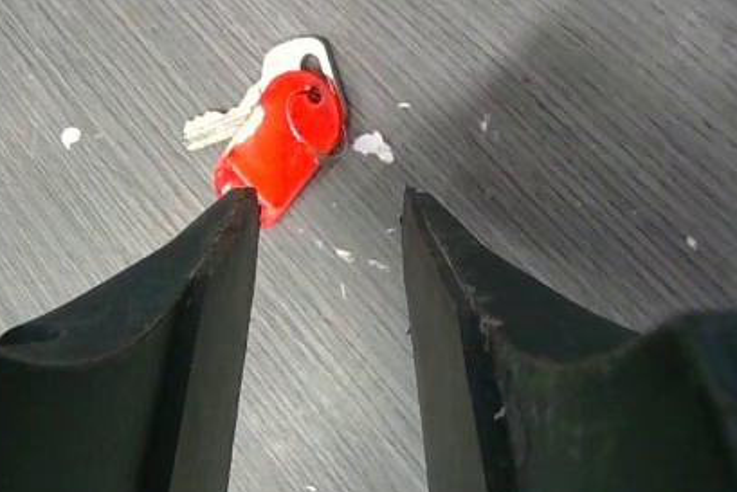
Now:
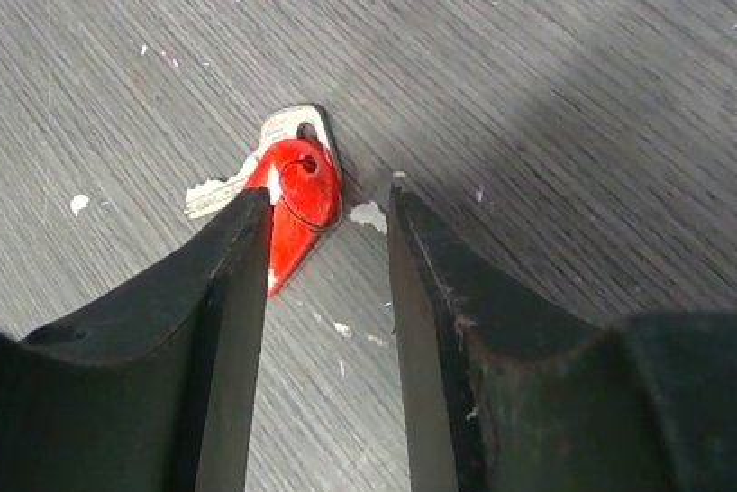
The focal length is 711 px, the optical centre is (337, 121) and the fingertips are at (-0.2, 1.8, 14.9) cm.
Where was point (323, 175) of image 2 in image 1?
[328, 106]
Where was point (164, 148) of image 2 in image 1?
[161, 81]
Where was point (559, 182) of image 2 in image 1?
[562, 112]
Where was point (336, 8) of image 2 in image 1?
out of view
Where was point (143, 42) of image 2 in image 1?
out of view
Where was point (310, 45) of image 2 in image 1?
out of view
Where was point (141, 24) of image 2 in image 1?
out of view
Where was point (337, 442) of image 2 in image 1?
[338, 361]
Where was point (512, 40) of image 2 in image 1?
out of view
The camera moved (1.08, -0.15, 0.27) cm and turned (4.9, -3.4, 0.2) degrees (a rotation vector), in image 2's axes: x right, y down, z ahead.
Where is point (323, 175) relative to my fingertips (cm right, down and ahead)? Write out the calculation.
Match in image 1: (328, 106)
Lens distortion: small
With the camera's turn undone = (328, 106) rotated by (-4.9, 3.4, -0.2) degrees = (370, 167)
Parallax in x = 370 − 323 = 47 px
Pixels from centre = 370 − 337 = 33 px
Depth = (focal length × move right − pixels from centre × move ahead) ÷ parallax = (711 × 1.08 − 33 × 0.27) ÷ 47 = (767.88 − 8.91) ÷ 47 = 758.97 ÷ 47 = 16.1 cm
Right of the camera = (x − centre x) × depth ÷ focal length = (323 − 337) × 16.1 ÷ 711 = -0.3 cm
Down from the camera = (y − centre y) × depth ÷ focal length = (175 − 121) × 16.1 ÷ 711 = 1.2 cm
Offset = (right, down, depth) − fingertips = (-0.3, 1.2, 16.1) − (-0.2, 1.8, 14.9) = (-0.1, -0.6, 1.2) cm
Between the fingers? maybe
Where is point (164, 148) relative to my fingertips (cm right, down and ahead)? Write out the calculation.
Match in image 1: (161, 81)
Lens distortion: small
With the camera's turn undone = (161, 81) rotated by (-4.9, 3.4, -0.2) degrees = (205, 143)
Parallax in x = 205 − 164 = 41 px
Pixels from centre = 205 − 337 = -132 px
Depth = (focal length × move right − pixels from centre × move ahead) ÷ parallax = (711 × 1.08 − (-132) × 0.27) ÷ 41 = (767.88 − (-35.64)) ÷ 41 = 803.52 ÷ 41 = 19.6 cm
Right of the camera = (x − centre x) × depth ÷ focal length = (164 − 337) × 19.6 ÷ 711 = -4.8 cm
Down from the camera = (y − centre y) × depth ÷ focal length = (148 − 121) × 19.6 ÷ 711 = 0.7 cm
Offset = (right, down, depth) − fingertips = (-4.8, 0.7, 19.6) − (-0.2, 1.8, 14.9) = (-4.6, -1.1, 4.7) cm
Between the fingers? no
